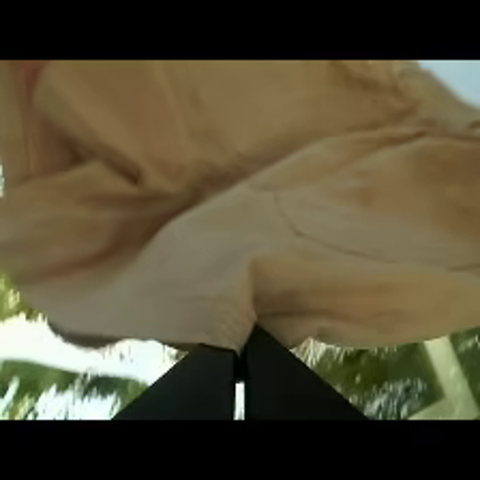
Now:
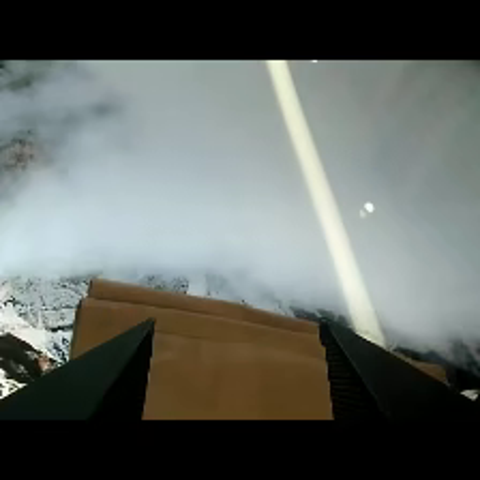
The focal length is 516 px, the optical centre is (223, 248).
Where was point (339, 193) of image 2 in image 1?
out of view
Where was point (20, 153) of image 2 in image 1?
out of view
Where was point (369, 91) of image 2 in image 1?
out of view
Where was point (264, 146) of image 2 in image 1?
out of view
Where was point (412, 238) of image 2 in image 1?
out of view
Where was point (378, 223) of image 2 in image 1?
out of view
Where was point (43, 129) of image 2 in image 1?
out of view
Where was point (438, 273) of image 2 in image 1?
out of view
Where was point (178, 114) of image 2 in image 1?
out of view
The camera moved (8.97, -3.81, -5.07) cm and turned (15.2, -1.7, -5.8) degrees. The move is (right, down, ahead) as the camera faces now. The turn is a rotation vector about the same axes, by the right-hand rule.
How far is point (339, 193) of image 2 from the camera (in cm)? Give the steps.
Match in image 1: out of view, so can't triangulate
Estimated depth ≈ 71.4 cm
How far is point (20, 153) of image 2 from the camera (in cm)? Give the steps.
Match in image 1: out of view, so can't triangulate
Estimated depth ≈ 55.3 cm
